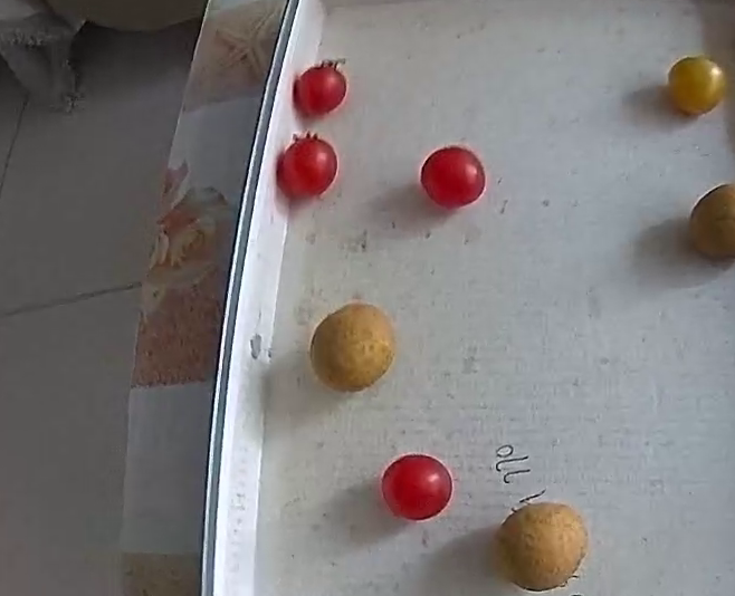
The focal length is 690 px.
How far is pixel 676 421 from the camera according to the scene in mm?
198

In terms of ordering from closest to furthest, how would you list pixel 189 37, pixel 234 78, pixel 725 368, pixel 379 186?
pixel 725 368, pixel 379 186, pixel 234 78, pixel 189 37

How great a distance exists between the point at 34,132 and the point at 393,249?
1.195 metres

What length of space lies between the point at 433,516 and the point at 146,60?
1.174m

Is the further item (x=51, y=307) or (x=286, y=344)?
(x=51, y=307)

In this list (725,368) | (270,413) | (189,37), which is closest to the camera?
(725,368)

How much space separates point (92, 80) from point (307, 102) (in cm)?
111.2

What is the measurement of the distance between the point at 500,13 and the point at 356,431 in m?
0.186

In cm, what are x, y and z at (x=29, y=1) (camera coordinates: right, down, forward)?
(-56.8, -50.5, 97.2)

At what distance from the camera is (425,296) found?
23.5 cm

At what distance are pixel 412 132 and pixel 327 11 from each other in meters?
0.088

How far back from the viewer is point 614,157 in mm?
238

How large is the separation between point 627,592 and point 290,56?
0.231 meters

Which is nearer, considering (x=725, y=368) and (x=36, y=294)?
(x=725, y=368)

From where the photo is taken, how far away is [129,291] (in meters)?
0.990

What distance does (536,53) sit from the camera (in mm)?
265

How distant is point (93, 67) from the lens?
1212 millimetres

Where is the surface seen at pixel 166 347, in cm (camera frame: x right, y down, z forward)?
(-7.8, 1.7, 26.1)

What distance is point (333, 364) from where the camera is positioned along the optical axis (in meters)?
0.210

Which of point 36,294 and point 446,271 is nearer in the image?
point 446,271

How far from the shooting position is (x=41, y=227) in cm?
109.5

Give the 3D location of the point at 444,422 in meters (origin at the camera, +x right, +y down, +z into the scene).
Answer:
(0.024, 0.040, 0.217)

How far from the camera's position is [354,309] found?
0.216 m
